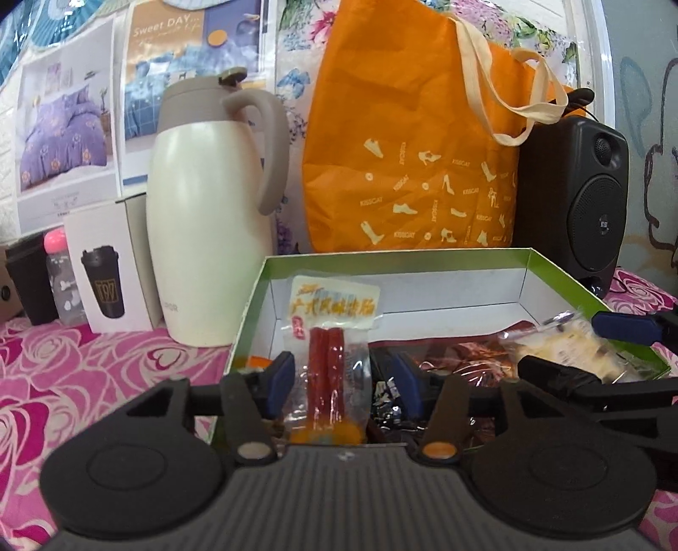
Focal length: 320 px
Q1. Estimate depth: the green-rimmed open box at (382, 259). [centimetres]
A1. 28.5 centimeters

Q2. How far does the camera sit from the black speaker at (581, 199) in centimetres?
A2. 25.8 centimeters

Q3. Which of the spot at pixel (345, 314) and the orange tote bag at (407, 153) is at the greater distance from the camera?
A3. the orange tote bag at (407, 153)

